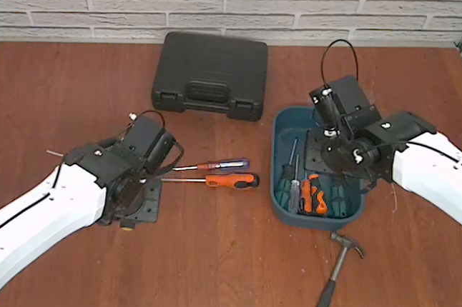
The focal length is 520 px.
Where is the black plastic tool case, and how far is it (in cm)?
(184, 58), 116.4 cm
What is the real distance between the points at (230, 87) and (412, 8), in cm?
48.2
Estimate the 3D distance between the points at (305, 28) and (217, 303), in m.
0.675
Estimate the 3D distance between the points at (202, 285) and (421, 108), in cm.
61.6
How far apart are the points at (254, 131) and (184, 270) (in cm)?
32.5
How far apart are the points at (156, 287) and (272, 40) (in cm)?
65.1
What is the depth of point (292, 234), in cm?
93.7
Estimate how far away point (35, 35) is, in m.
1.262
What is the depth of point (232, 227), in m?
0.942
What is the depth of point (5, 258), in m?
0.473
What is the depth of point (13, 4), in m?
1.186
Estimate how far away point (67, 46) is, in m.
1.232
